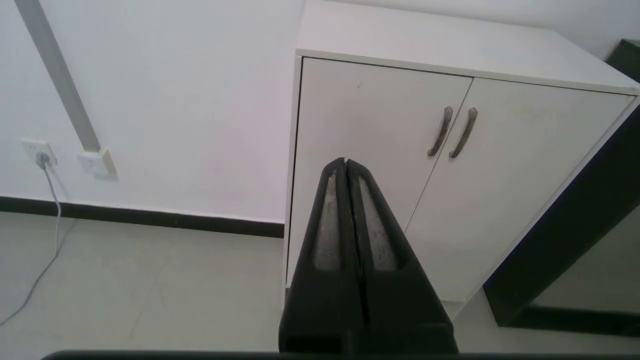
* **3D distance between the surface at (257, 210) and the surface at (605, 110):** 830 mm
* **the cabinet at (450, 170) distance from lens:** 543 mm
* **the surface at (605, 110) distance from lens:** 467 mm
